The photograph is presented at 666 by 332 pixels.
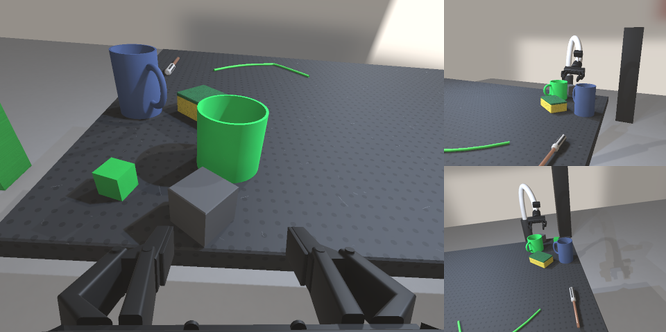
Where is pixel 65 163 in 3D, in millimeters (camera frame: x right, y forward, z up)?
(-195, 305, 4)

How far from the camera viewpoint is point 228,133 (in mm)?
253

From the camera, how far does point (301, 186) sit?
0.980 feet

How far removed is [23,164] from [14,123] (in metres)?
0.775

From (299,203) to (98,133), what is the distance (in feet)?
0.981

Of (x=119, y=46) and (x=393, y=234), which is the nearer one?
(x=393, y=234)

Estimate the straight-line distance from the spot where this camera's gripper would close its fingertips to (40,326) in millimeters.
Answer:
1160

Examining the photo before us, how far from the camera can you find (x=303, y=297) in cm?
106.6

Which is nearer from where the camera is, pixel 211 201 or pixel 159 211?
pixel 211 201

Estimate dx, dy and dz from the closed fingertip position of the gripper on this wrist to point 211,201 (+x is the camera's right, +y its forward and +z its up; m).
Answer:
(-0.014, 0.050, 0.018)

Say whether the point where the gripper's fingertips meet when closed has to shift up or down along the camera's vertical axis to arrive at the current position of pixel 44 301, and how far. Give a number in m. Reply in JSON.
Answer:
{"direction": "down", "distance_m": 0.497}

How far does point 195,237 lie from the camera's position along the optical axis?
0.732 feet

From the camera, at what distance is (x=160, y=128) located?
388 millimetres

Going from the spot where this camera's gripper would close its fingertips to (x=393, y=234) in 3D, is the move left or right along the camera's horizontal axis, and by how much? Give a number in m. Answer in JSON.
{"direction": "right", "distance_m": 0.168}

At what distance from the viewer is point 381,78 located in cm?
71.2

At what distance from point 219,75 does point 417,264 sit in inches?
21.52

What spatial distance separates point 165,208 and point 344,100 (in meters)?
0.477

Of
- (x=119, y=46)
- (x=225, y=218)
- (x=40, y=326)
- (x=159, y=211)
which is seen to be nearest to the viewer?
(x=225, y=218)

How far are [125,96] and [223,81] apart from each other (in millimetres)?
276

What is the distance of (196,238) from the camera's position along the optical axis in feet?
0.731

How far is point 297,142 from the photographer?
15.10 inches

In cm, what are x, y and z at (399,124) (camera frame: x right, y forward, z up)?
(33.6, 46.3, 7.9)

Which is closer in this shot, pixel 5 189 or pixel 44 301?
pixel 44 301

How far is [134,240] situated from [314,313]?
42.06 inches

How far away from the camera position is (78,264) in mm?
1119

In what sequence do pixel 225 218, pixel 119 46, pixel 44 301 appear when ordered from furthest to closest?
pixel 44 301 > pixel 119 46 > pixel 225 218

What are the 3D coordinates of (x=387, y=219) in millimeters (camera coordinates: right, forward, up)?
(178, 264, -58)
